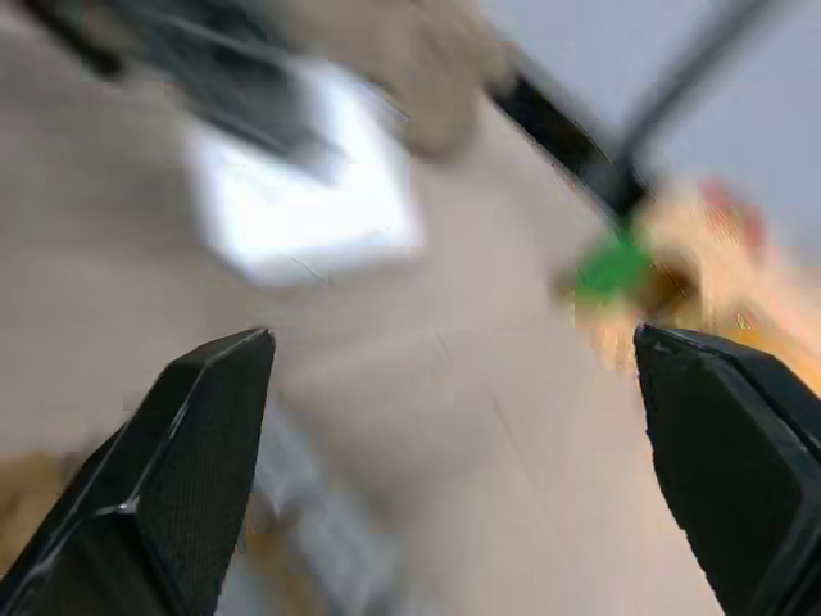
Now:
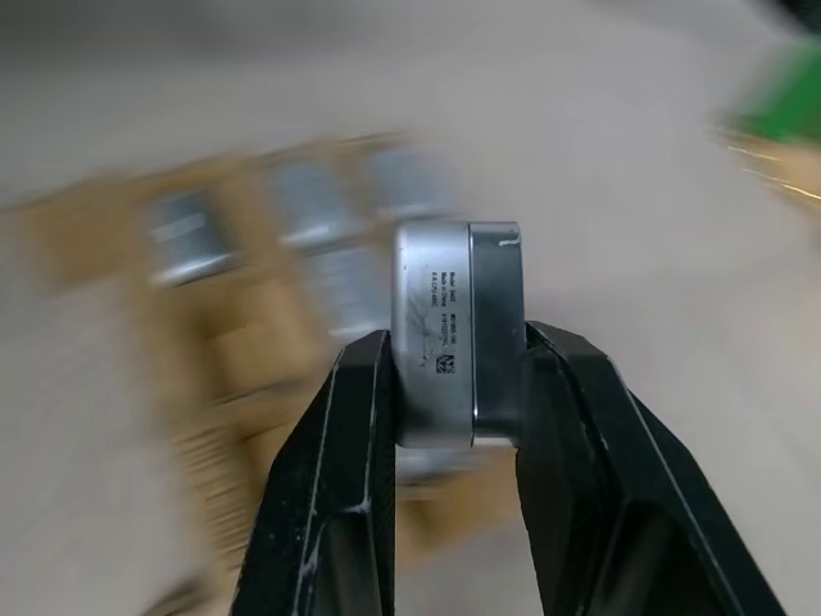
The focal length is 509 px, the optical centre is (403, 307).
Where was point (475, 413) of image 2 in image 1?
moved
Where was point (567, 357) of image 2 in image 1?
on the gripper
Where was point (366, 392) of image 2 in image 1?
on the gripper
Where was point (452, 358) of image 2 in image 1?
moved
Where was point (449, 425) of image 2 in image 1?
moved
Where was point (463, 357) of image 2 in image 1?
moved
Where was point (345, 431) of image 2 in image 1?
on the gripper
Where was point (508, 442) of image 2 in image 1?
on the gripper
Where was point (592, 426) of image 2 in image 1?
on the gripper
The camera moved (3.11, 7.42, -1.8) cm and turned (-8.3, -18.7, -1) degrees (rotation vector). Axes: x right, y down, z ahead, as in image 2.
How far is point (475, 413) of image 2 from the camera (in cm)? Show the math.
In image 1: it moved, so can't triangulate
Estimated depth ≈ 8.4 cm
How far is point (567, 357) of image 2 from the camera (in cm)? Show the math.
In image 1: it moves with the camera, so can't triangulate
Estimated depth ≈ 7.7 cm
